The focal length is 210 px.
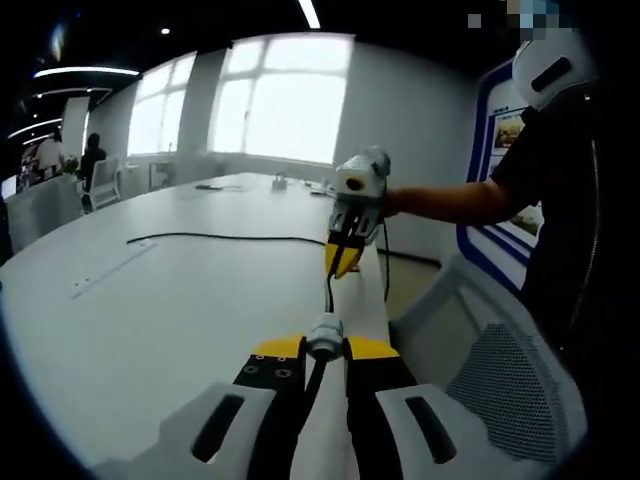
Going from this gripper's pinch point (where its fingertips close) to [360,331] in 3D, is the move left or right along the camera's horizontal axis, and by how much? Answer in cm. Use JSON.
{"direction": "right", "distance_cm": 5.5}

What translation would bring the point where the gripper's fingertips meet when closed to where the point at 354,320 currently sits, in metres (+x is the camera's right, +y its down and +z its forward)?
(0.048, 0.074, 0.223)

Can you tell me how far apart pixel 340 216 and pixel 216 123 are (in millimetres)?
2996

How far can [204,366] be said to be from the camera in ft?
0.656

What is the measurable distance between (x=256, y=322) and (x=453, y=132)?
2.653 m

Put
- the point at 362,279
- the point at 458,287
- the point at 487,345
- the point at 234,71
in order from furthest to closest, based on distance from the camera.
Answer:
the point at 234,71
the point at 362,279
the point at 458,287
the point at 487,345

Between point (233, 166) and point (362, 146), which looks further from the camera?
point (233, 166)

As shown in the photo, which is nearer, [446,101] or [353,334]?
[353,334]

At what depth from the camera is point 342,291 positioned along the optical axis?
41.4 centimetres

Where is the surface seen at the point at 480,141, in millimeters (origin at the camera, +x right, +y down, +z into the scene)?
(1754, -1124, 1690)

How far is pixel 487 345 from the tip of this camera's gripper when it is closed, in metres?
0.206

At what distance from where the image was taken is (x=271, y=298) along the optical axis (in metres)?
0.357

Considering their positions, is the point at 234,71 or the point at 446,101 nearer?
the point at 446,101

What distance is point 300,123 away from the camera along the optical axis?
221.1 cm

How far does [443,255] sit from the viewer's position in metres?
2.459

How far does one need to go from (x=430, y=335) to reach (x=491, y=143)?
236.5 cm

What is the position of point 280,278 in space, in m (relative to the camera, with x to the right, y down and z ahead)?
(-0.088, 0.074, 0.420)

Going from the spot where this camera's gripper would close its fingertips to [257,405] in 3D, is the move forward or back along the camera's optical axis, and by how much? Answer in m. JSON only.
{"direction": "back", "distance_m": 0.065}

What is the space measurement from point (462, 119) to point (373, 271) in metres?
2.497

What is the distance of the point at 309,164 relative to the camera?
2.340m

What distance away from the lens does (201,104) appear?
2.258 meters

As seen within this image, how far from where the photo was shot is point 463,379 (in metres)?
0.168

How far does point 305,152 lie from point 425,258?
1.996 meters

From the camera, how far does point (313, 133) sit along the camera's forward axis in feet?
7.316

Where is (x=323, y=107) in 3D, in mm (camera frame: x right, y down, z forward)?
(-3, -1555, 2101)

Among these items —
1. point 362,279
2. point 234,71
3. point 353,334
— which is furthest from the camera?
point 234,71

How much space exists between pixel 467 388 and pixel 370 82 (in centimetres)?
266.6
